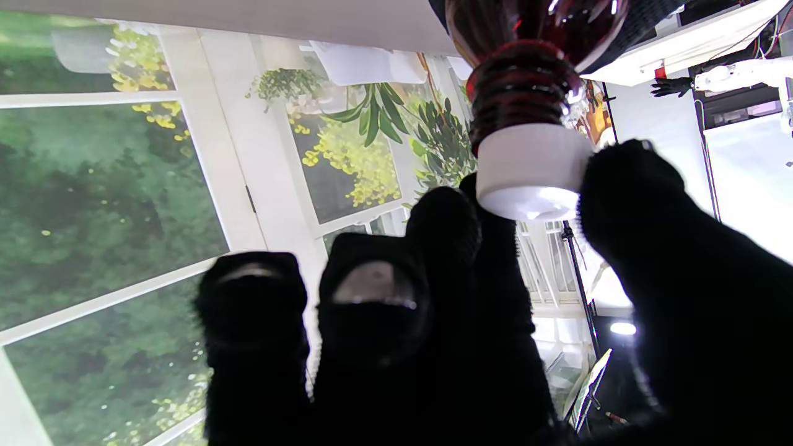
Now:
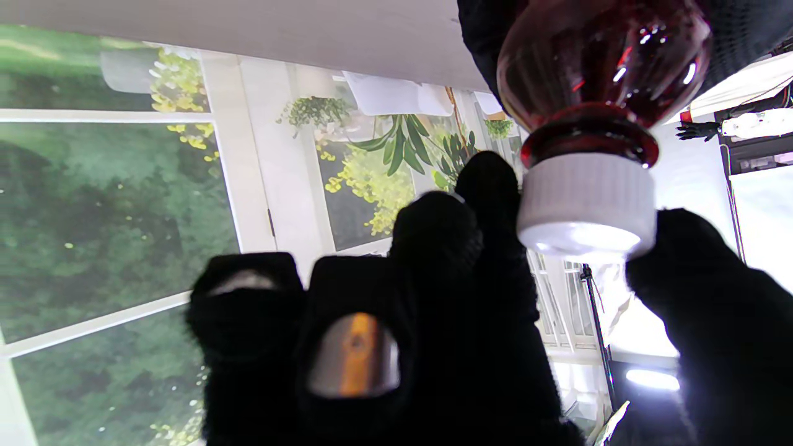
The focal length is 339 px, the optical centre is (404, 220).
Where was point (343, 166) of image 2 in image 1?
[319, 139]
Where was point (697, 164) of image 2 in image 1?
[673, 121]
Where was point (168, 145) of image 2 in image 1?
[135, 126]
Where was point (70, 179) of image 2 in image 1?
[38, 166]
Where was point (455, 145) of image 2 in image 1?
[431, 113]
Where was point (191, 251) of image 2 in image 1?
[172, 232]
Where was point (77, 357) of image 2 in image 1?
[70, 341]
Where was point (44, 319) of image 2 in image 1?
[32, 306]
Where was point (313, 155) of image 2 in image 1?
[286, 129]
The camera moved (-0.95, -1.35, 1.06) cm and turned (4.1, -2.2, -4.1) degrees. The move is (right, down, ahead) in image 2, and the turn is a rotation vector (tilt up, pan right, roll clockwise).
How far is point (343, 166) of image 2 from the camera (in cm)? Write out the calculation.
Same point in image 1: (319, 139)
Lens distortion: small
Corrected for the turn = (319, 139) rotated by (-4.1, 2.2, 4.1) degrees = (339, 160)
Shift in y = 160 - 166 = -6 px, too small to triangulate
Depth ≈ 55.1 cm
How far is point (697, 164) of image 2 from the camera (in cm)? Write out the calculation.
Same point in image 1: (673, 121)
Lens distortion: small
Corrected for the turn = (673, 121) rotated by (-4.1, 2.2, 4.1) degrees = (696, 164)
Shift in x = 696 - 697 = -1 px, too small to triangulate
Depth ≈ 317.2 cm
